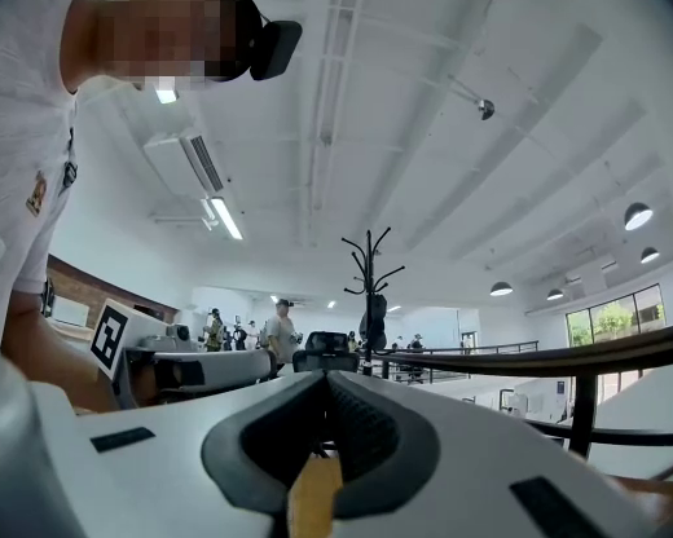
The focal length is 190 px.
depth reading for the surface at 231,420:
0.050 m
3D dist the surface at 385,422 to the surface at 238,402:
0.057 m
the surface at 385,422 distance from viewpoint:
0.062 m
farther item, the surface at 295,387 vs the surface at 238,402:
The surface at 295,387
